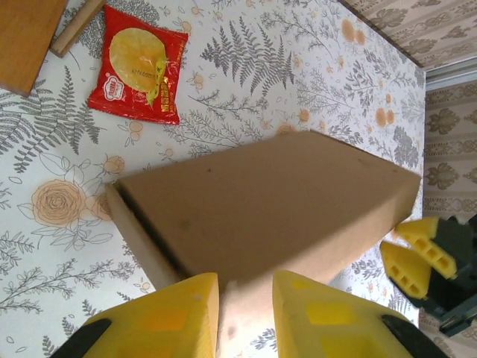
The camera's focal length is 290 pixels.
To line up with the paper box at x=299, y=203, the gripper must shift right.
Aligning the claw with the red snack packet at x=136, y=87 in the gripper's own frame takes 10.3 cm left and 3.0 cm up.
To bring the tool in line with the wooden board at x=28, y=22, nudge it left.
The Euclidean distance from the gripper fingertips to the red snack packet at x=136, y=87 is 24.4 cm.
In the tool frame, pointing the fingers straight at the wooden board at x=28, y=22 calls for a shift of 16.9 cm left and 8.4 cm up.
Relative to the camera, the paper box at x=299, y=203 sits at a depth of 23.6 cm.
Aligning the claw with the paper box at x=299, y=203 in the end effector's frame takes 4.5 cm right and 4.8 cm down.
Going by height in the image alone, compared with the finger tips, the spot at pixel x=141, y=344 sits lower.
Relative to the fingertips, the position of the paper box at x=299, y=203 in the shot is higher.
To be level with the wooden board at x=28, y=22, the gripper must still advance 18.8 cm.
